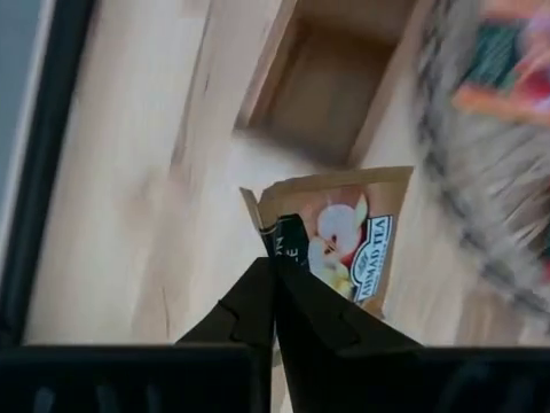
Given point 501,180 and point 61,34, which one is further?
point 61,34

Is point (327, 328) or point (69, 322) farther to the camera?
point (69, 322)

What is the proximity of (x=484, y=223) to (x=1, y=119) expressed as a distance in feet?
5.064

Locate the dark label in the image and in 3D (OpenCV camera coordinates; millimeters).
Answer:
[282, 243], at (2, 11, 108)

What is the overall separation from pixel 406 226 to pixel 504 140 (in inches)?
3.13

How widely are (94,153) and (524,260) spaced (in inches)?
12.33

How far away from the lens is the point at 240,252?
0.902 feet

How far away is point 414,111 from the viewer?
255mm

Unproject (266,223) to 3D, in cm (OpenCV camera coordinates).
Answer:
(-0.3, 0.5, 10.4)

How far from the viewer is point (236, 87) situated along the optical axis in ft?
0.892

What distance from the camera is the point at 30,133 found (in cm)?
27.6

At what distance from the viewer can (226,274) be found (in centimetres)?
27.7

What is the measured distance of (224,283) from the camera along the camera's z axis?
0.277 metres

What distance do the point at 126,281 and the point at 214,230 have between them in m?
0.085

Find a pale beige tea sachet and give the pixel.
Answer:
(343,234)

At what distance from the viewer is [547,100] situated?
9.33 inches

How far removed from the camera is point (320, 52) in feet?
0.844

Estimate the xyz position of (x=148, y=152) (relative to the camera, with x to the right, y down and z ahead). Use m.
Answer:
(-0.099, -0.042, 0.281)

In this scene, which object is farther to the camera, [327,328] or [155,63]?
[155,63]
